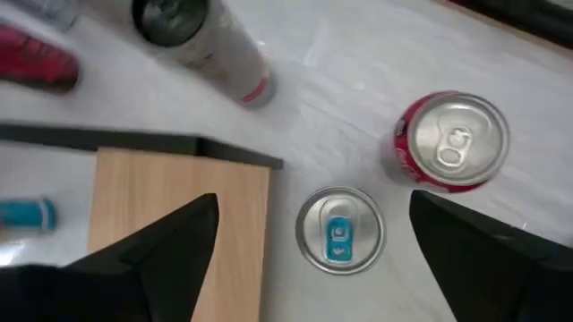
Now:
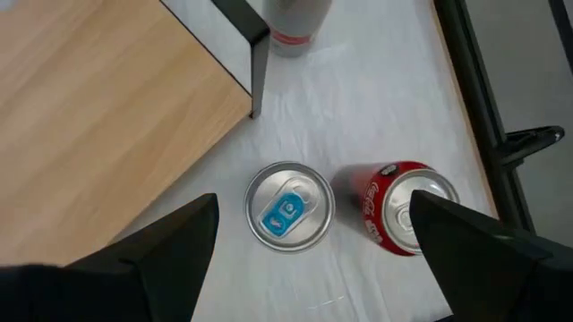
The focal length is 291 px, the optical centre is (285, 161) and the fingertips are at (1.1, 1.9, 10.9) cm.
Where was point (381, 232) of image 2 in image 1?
[438, 183]
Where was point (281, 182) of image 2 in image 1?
[317, 216]
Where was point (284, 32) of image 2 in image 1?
[244, 94]
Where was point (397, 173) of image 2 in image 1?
[408, 123]
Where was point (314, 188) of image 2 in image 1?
[346, 199]
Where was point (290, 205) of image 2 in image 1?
[338, 229]
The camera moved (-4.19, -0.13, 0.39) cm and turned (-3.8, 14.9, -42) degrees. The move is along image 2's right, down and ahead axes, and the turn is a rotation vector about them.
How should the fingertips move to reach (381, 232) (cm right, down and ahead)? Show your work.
In image 1: (438, 183)
Lens distortion: small
Corrected for the turn = (438, 183) rotated by (3.8, -14.9, 42) degrees = (315, 227)
Shift in x = 315 - 381 = -66 px
Pixels from centre = 315 - 285 = 30 px
Depth = (focal length * move right - pixels from centre * move ahead) / shift = (291 * (-4.19) - 30 * 0.39) / (-66) = (-1219.29 - 11.7) / (-66) = -1230.99 / (-66) = 18.7 cm
Right of the camera = (x - centre x) * depth / focal length = (381 - 285) * 18.7 / 291 = 6.2 cm
Down from the camera = (y - centre y) * depth / focal length = (232 - 161) * 18.7 / 291 = 4.6 cm
Offset = (right, down, depth) - fingertips = (6.2, 4.6, 18.7) - (1.1, 1.9, 10.9) = (5.1, 2.7, 7.8) cm
Between the fingers? no
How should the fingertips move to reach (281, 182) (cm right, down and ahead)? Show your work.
In image 1: (317, 216)
Lens distortion: small
Corrected for the turn = (317, 216) rotated by (3.8, -14.9, 42) degrees = (209, 179)
Shift in x = 209 - 281 = -72 px
Pixels from centre = 209 - 285 = -76 px
Depth = (focal length * move right - pixels from centre * move ahead) / shift = (291 * (-4.19) - (-76) * 0.39) / (-72) = (-1219.29 - (-29.64)) / (-72) = -1189.65 / (-72) = 16.5 cm
Right of the camera = (x - centre x) * depth / focal length = (281 - 285) * 16.5 / 291 = -0.2 cm
Down from the camera = (y - centre y) * depth / focal length = (182 - 161) * 16.5 / 291 = 1.2 cm
Offset = (right, down, depth) - fingertips = (-0.2, 1.2, 16.5) - (1.1, 1.9, 10.9) = (-1.3, -0.7, 5.6) cm
Between the fingers? no
